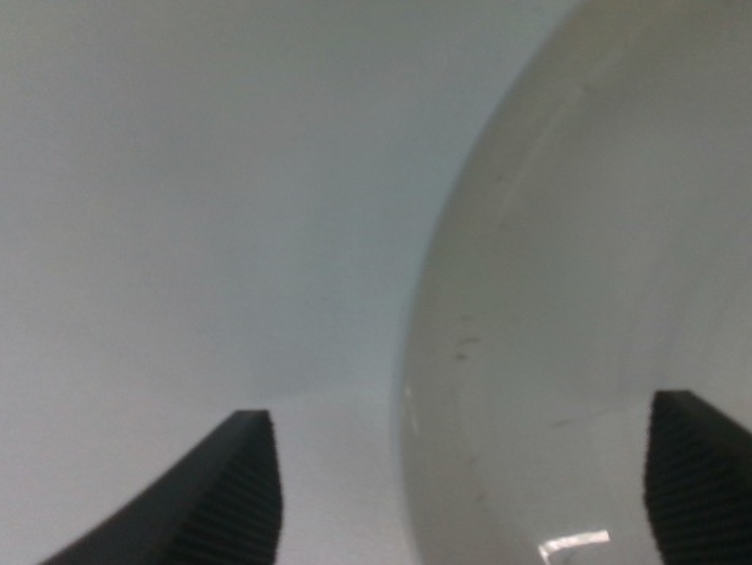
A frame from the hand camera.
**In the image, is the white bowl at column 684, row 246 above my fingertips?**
Yes.

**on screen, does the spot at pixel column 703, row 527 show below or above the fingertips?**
In the image, the spot at pixel column 703, row 527 is below the fingertips.

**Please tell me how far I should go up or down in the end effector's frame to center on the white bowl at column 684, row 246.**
To line the gripper up with the white bowl in its own frame, it must move 3.3 centimeters up.

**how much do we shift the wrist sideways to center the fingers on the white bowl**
The side offset from the fingertips to the white bowl works out to 4.0 centimeters to the right.

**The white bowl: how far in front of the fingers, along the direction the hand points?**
For the fingertips to be even with the white bowl, the arm must advance 1.7 centimeters.

